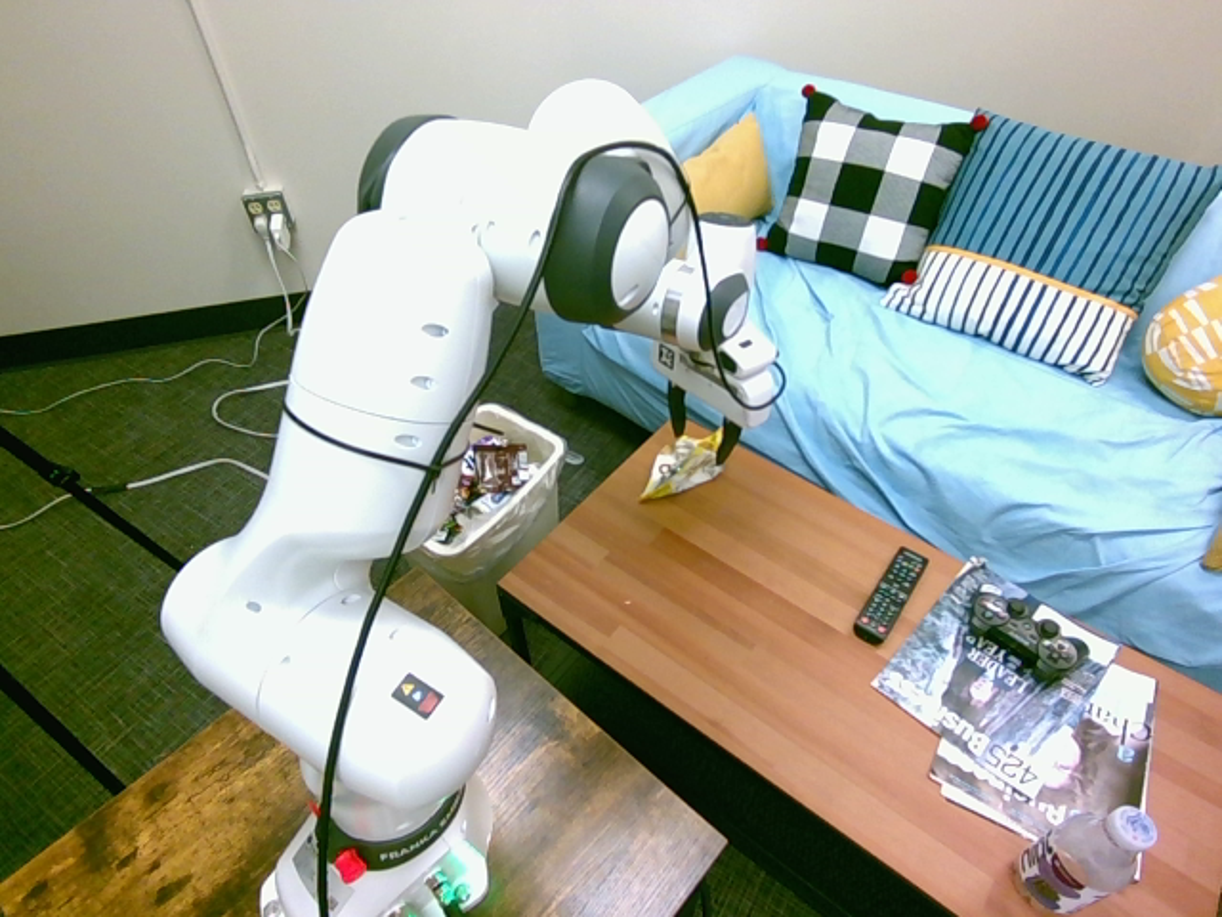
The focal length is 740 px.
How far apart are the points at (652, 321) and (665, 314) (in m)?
0.021
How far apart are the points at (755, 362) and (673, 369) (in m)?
0.156
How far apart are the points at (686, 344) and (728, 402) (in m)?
0.154
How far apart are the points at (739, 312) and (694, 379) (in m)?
0.175
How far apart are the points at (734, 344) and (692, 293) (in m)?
0.137
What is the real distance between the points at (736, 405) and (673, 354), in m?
0.129
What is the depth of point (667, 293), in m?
0.831
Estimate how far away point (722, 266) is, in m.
0.840
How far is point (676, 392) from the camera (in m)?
1.077
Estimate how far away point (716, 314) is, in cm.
82.1
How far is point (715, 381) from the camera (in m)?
0.990
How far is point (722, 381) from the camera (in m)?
0.977
